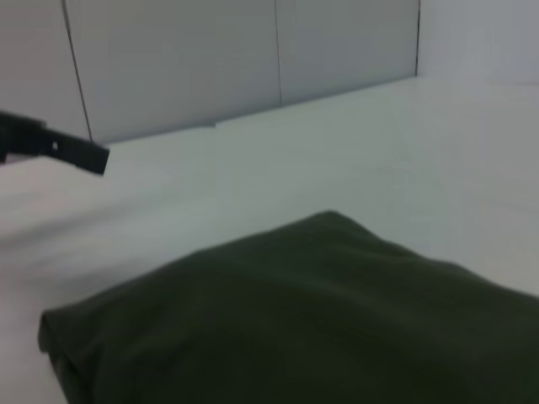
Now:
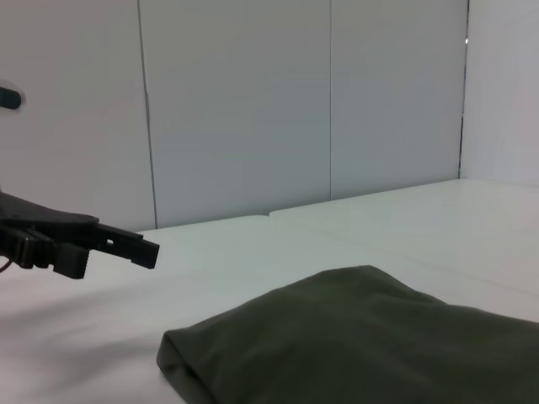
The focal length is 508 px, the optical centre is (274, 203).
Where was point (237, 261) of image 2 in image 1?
[173, 178]
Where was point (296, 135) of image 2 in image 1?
[239, 37]
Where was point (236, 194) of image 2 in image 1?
[177, 105]
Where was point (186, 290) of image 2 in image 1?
[114, 213]
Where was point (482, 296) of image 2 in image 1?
[414, 202]
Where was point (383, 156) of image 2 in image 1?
[335, 56]
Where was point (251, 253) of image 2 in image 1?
[188, 169]
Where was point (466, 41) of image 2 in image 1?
out of view
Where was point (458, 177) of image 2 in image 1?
[415, 74]
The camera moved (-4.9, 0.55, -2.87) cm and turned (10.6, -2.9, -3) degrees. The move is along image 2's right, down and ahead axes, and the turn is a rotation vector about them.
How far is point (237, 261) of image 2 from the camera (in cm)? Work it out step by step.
Same point in image 1: (173, 178)
Lens distortion: small
Corrected for the turn = (173, 178) rotated by (-10.6, 2.9, 3) degrees = (198, 268)
Parallax in x = 198 - 237 = -39 px
Pixels from centre = 198 - 274 = -76 px
Depth = (focal length * move right - pixels from centre * move ahead) / parallax = (508 * (-4.9) - (-76) * (-2.87)) / (-39) = (-2489.2 - 218.12) / (-39) = -2707.32 / (-39) = 69.4 cm
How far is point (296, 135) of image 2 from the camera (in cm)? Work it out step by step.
Same point in image 1: (239, 37)
Lens distortion: small
Corrected for the turn = (239, 37) rotated by (-10.6, 2.9, 3) degrees = (272, 135)
Parallax in x = 272 - 296 = -24 px
Pixels from centre = 272 - 274 = -2 px
Depth = (focal length * move right - pixels from centre * move ahead) / parallax = (508 * (-4.9) - (-2) * (-2.87)) / (-24) = (-2489.2 - 5.74) / (-24) = -2494.94 / (-24) = 104.0 cm
